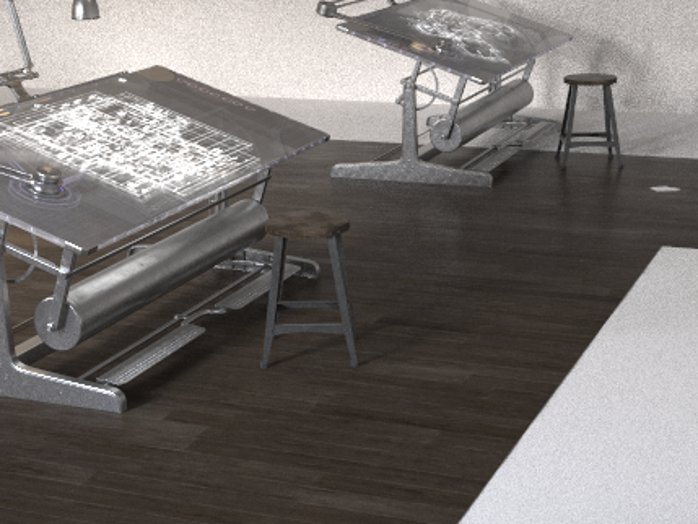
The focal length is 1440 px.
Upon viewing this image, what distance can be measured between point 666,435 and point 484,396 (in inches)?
26.3

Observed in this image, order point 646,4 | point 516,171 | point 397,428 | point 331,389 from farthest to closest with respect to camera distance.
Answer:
point 646,4, point 516,171, point 331,389, point 397,428

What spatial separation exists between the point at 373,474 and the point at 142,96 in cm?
246

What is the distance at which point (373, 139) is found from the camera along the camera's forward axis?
968 cm

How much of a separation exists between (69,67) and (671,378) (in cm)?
805

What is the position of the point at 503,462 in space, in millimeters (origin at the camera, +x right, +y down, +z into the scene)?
(479, 624, 4478)

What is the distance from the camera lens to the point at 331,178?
8.52 metres

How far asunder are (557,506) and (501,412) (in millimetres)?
738

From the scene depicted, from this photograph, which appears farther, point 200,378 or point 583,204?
point 583,204

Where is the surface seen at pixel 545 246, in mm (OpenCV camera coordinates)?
(941, -73, 6924)

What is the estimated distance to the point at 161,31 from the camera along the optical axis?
11699mm

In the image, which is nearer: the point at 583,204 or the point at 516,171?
the point at 583,204

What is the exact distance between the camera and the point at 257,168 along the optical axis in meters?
5.80

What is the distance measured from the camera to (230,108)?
21.0 ft

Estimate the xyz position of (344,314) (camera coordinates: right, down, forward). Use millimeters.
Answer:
(-19, 196, 5328)

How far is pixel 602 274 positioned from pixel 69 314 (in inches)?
100

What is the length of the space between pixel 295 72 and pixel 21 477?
727 centimetres

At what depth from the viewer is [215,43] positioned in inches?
455

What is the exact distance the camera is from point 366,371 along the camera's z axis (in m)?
5.29

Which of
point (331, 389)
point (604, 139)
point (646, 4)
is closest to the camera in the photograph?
point (331, 389)

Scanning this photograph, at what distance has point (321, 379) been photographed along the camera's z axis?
5.22 metres

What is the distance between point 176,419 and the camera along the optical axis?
4881 millimetres

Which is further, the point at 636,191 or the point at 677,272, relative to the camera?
the point at 636,191
